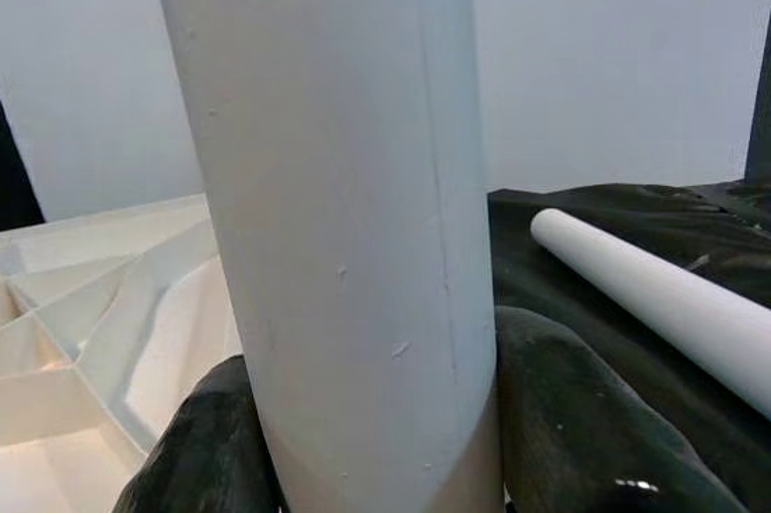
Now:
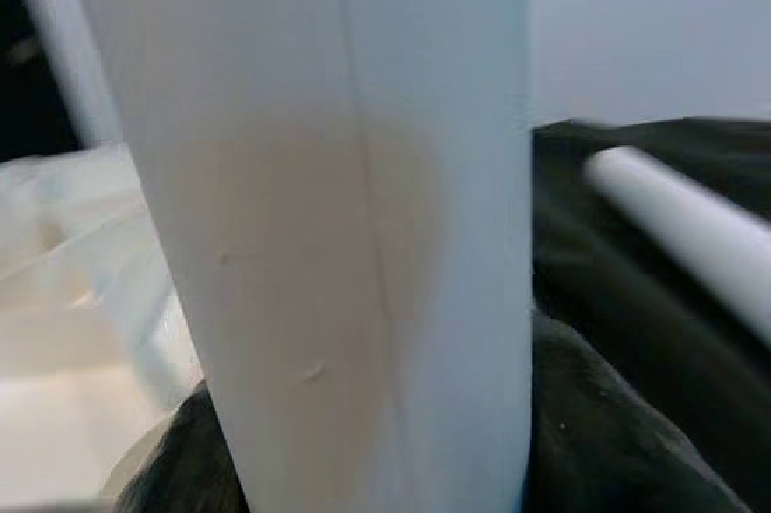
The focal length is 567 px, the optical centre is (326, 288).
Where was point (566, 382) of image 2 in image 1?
on the gripper
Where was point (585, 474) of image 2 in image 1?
on the gripper
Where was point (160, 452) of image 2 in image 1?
on the gripper
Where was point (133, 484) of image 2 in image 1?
on the gripper
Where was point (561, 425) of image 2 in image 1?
on the gripper
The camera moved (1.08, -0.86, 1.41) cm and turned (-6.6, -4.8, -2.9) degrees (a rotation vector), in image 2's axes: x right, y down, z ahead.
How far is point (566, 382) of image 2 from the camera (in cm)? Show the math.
Match in image 1: it moves with the camera, so can't triangulate
Depth ≈ 6.4 cm
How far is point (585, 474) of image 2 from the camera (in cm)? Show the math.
Match in image 1: it moves with the camera, so can't triangulate
Depth ≈ 5.6 cm
